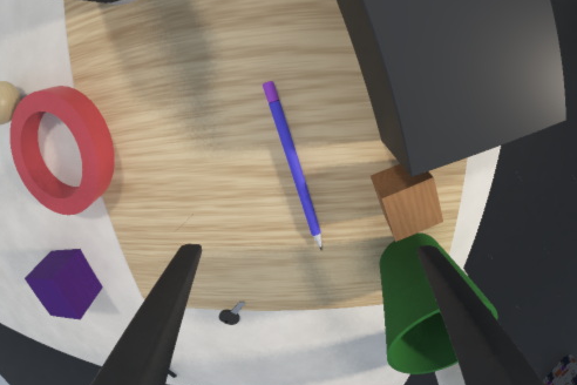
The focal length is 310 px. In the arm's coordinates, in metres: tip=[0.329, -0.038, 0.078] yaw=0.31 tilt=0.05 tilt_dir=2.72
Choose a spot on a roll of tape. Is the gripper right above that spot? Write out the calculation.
Roll of tape: at (87, 139)
Going straight down, the gripper lands at: (306, 143)
Offset right in the picture ≈ -0.158 m
Offset up in the picture ≈ 0.010 m
Picture right, in the arm's axes = (cos(yaw), sin(yaw)) = (cos(0.31), sin(0.31)) = (0.952, 0.305)
Picture up, in the arm's axes = (-sin(yaw), cos(yaw)) = (-0.305, 0.952)
Move = offset right * picture right + offset up * picture up = -0.158 * (0.952, 0.305) + 0.010 * (-0.305, 0.952) = (-0.153, -0.039) m
Target = tip + move = (0.329, -0.038) + (-0.153, -0.039) = (0.176, -0.077) m
Length of the move = sqrt((-0.153)^2 + (-0.039)^2) = 0.158 m
Lined up (within 0.02 m)? 0.158 >= 0.02, so no
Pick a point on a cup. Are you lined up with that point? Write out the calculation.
Cup: at (414, 306)
Going straight down, the gripper lands at: (306, 143)
Offset right in the picture ≈ 0.069 m
Offset up in the picture ≈ -0.074 m
Picture right, in the arm's axes = (cos(yaw), sin(yaw)) = (cos(0.31), sin(0.31)) = (0.952, 0.305)
Picture up, in the arm's axes = (-sin(yaw), cos(yaw)) = (-0.305, 0.952)
Move = offset right * picture right + offset up * picture up = 0.069 * (0.952, 0.305) + (-0.074) * (-0.305, 0.952) = (0.088, -0.049) m
Target = tip + move = (0.329, -0.038) + (0.088, -0.049) = (0.417, -0.087) m
Length of the move = sqrt(0.088^2 + (-0.049)^2) = 0.101 m
Lined up (within 0.02 m)? 0.101 >= 0.02, so no
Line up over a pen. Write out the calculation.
Pen: at (292, 159)
Going straight down, the gripper lands at: (306, 143)
Offset right in the picture ≈ -0.009 m
Offset up in the picture ≈ -0.009 m
Picture right, in the arm's axes = (cos(yaw), sin(yaw)) = (cos(0.31), sin(0.31)) = (0.952, 0.305)
Picture up, in the arm's axes = (-sin(yaw), cos(yaw)) = (-0.305, 0.952)
Move = offset right * picture right + offset up * picture up = -0.009 * (0.952, 0.305) + (-0.009) * (-0.305, 0.952) = (-0.006, -0.011) m
Target = tip + move = (0.329, -0.038) + (-0.006, -0.011) = (0.323, -0.049) m
Length of the move = sqrt((-0.006)^2 + (-0.011)^2) = 0.013 m
Already lined up (within 0.02 m)? 0.013 < 0.02, so yes
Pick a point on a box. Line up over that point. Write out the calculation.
Box: at (447, 26)
Going straight down, the gripper lands at: (306, 143)
Offset right in the picture ≈ 0.062 m
Offset up in the picture ≈ 0.080 m
Picture right, in the arm's axes = (cos(yaw), sin(yaw)) = (cos(0.31), sin(0.31)) = (0.952, 0.305)
Picture up, in the arm's axes = (-sin(yaw), cos(yaw)) = (-0.305, 0.952)
Move = offset right * picture right + offset up * picture up = 0.062 * (0.952, 0.305) + 0.080 * (-0.305, 0.952) = (0.035, 0.095) m
Target = tip + move = (0.329, -0.038) + (0.035, 0.095) = (0.364, 0.057) m
Length of the move = sqrt(0.035^2 + 0.095^2) = 0.101 m
Already lined up (within 0.02 m)? 0.101 >= 0.02, so no
